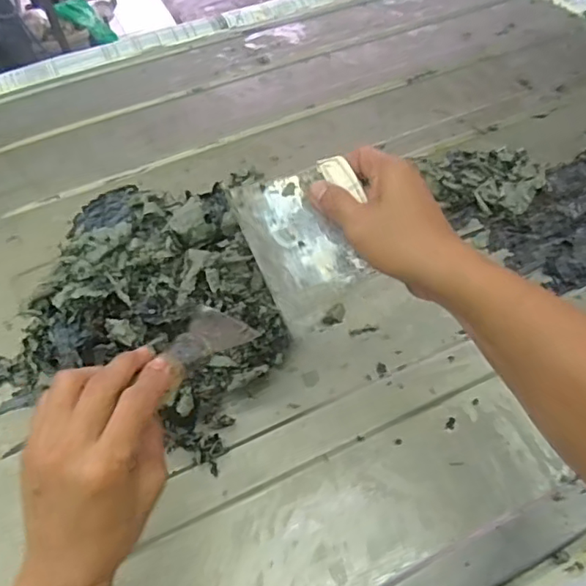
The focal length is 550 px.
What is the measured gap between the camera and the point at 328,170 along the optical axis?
444mm

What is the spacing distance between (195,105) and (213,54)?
155mm

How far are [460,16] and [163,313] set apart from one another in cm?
80.4

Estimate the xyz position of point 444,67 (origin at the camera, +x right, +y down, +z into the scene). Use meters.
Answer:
(0.237, -0.352, 0.861)

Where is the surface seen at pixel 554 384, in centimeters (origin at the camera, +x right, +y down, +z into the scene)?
(15.7, 5.5, 33.2)

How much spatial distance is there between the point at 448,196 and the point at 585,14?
0.57 m

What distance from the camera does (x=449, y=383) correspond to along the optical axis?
0.51 m

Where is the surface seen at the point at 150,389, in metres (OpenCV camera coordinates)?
(-0.088, 0.060, 0.342)

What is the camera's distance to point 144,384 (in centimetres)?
34.1

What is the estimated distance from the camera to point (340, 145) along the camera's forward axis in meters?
0.74

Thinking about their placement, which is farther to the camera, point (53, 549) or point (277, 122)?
point (277, 122)

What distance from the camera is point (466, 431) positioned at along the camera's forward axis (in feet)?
1.64

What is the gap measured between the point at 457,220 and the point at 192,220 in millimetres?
306

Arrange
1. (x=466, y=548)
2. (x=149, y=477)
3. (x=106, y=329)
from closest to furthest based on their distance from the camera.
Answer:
(x=149, y=477) < (x=466, y=548) < (x=106, y=329)

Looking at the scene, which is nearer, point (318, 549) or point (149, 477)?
point (149, 477)

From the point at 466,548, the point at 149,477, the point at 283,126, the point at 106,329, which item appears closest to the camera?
the point at 149,477

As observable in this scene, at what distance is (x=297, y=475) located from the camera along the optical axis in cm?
47.9

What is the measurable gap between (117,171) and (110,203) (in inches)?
7.45

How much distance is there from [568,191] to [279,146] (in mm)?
371

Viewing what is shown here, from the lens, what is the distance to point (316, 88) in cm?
84.1

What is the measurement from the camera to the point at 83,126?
80.8cm

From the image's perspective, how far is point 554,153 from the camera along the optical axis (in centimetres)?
72.6
